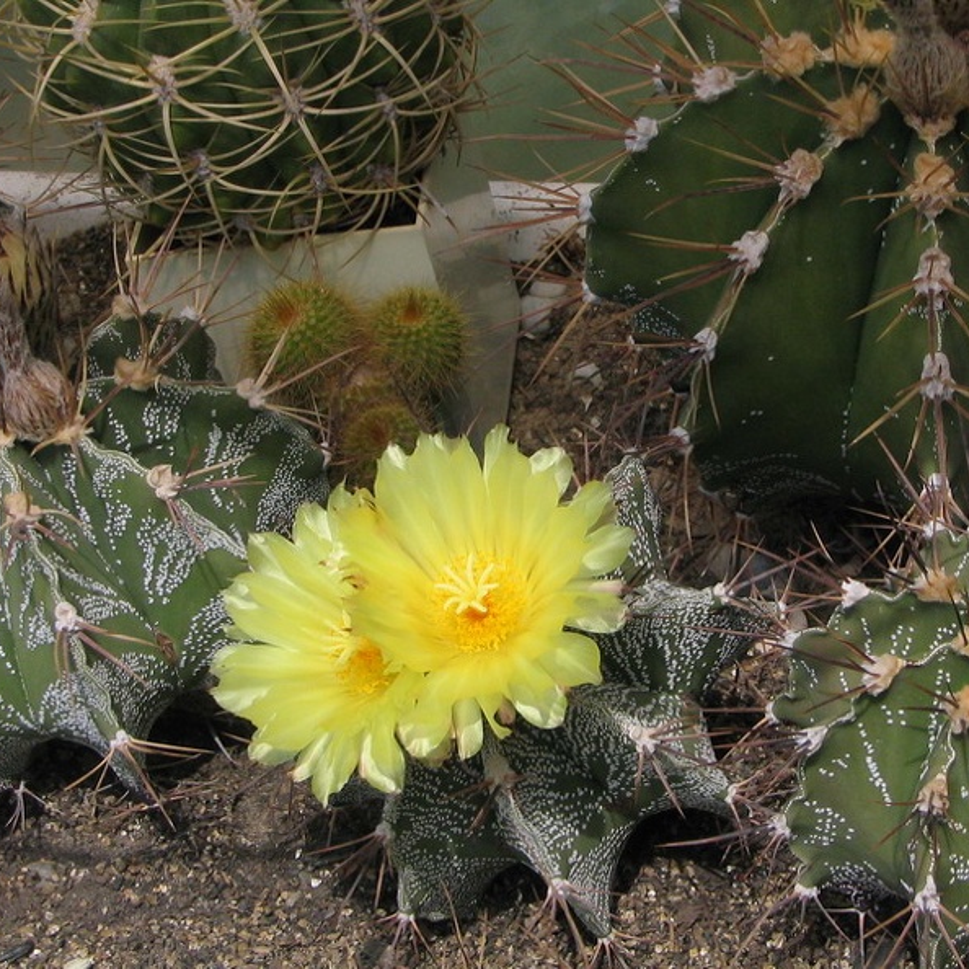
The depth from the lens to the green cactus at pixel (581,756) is 57.6 cm.
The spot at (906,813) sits 53.5 cm from the camera.
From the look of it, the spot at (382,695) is 54.1 cm from the camera.
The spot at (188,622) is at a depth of 61.5 cm.
